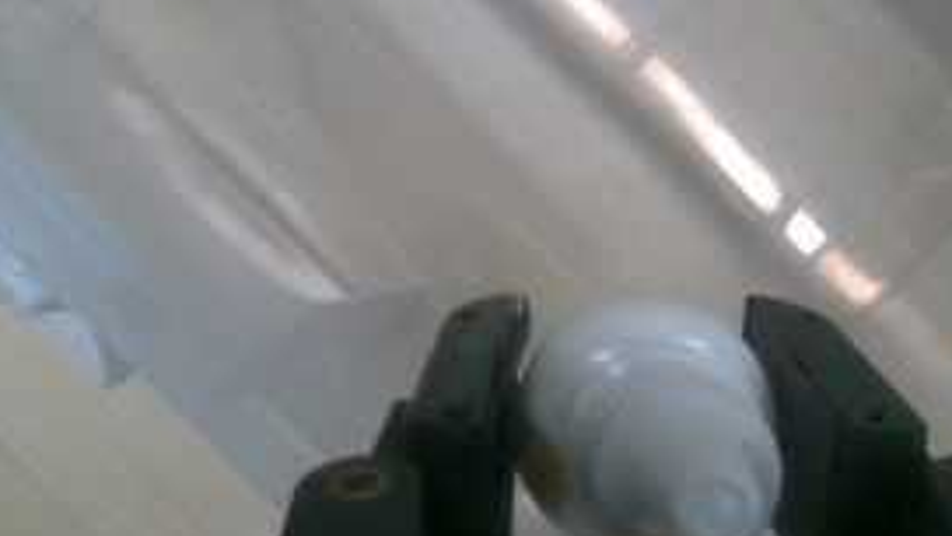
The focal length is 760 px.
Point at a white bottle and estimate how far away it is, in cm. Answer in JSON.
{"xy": [649, 460], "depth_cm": 7.3}
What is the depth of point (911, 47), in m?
0.21
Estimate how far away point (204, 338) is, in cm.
22.0
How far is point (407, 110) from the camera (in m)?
0.21
